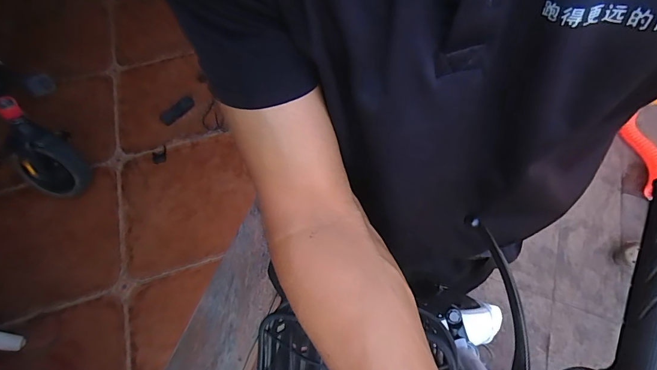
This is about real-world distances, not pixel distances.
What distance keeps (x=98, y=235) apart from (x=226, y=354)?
1.874 ft

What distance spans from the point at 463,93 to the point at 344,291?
5.84 inches

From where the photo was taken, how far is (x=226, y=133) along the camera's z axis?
1.32 meters

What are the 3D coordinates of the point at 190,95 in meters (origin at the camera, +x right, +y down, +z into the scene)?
(-0.523, -0.339, 1.369)

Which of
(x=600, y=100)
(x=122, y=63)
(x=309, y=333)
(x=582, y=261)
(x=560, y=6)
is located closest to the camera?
(x=560, y=6)

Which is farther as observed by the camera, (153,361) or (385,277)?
(153,361)

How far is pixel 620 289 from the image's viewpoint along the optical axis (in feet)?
3.83

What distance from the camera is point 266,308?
1080 millimetres

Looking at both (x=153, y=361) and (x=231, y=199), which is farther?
(x=231, y=199)

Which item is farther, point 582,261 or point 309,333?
point 582,261

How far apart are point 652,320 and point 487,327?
75.0 cm

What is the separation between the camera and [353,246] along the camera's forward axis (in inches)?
10.22

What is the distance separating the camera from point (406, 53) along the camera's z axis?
19.5 centimetres

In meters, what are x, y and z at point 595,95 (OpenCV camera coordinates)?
(0.150, -0.050, 0.205)

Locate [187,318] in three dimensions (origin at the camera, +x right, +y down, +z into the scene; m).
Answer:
(-0.397, 0.375, 1.030)

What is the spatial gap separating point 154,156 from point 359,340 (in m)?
1.22

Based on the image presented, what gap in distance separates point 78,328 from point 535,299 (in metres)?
1.33

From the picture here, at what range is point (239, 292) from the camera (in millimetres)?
1075

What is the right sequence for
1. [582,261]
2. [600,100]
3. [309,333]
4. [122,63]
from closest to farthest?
1. [600,100]
2. [309,333]
3. [582,261]
4. [122,63]

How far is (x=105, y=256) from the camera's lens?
1.19 metres

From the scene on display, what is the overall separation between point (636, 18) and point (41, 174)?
53.41 inches

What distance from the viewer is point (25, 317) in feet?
3.22

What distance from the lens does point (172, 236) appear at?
1.15 m
